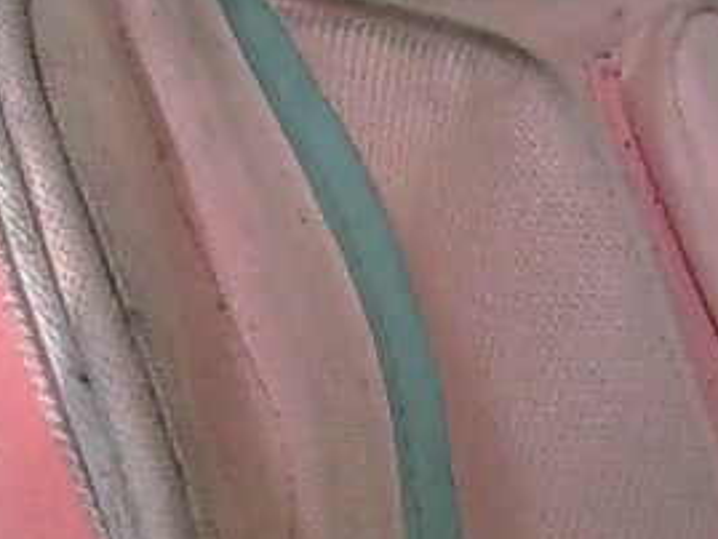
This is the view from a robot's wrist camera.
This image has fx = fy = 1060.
How far back is the point at x=655, y=233 relative to the point at x=36, y=436, as seen by the camera, in mm?
64

The point at x=655, y=233 is how far from the point at x=30, y=68, in mm?
142

I want to know how far the point at x=164, y=494 is from the camera. Answer in mm.
76

Assess if the point at x=689, y=513 is at a larger distance from the camera than the point at x=30, y=68.
Yes

